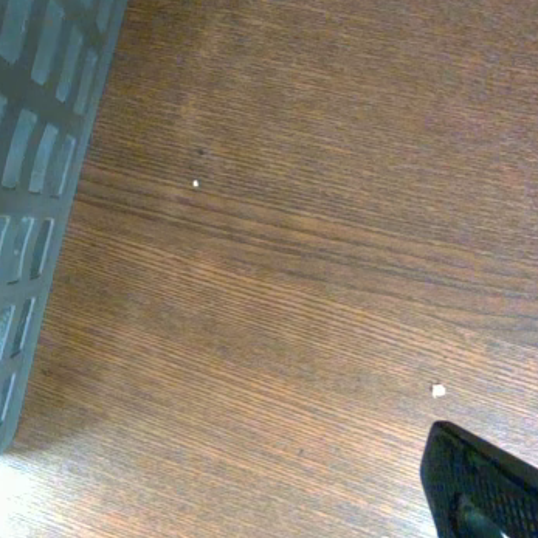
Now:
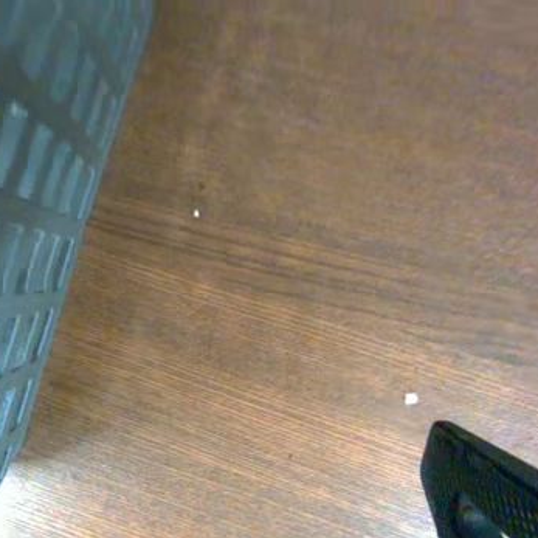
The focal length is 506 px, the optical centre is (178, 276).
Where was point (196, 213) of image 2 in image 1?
[195, 183]
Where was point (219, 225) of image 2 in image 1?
[221, 196]
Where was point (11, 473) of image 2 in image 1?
[5, 467]
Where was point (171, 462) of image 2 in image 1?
[172, 456]
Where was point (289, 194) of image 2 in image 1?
[301, 160]
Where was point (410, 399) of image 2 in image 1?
[437, 391]
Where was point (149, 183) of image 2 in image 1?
[142, 150]
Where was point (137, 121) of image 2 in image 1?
[127, 78]
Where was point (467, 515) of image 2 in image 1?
on the gripper
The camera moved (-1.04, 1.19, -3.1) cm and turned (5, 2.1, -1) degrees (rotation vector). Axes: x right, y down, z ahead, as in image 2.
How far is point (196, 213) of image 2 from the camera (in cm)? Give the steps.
In image 1: (195, 183)
Lens distortion: small
Without the rotation = (195, 183) rotated by (-5, -2.1, 1) degrees = (178, 228)
Parallax in x = 178 - 196 = -18 px
Pixels from centre = 178 - 178 = 0 px
Depth = (focal length · move right - pixels from centre · move ahead) / parallax = (506 · (-1.04) - 0 · (-3.1)) / (-18) = (-526.24 - 0) / (-18) = -526.24 / (-18) = 29.2 cm
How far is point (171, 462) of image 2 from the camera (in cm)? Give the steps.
In image 1: (172, 456)
Lens distortion: small
Without the rotation = (172, 456) rotated by (-5, -2.1, 1) degrees = (149, 507)
Parallax in y = 507 - 462 = 45 px
Pixels from centre = 507 - 276 = 231 px
Depth = (focal length · move down - pixels from centre · move ahead) / parallax = (506 · 1.19 - 231 · (-3.1)) / 45 = (602.14 - (-716.1)) / 45 = 1318.24 / 45 = 29.3 cm
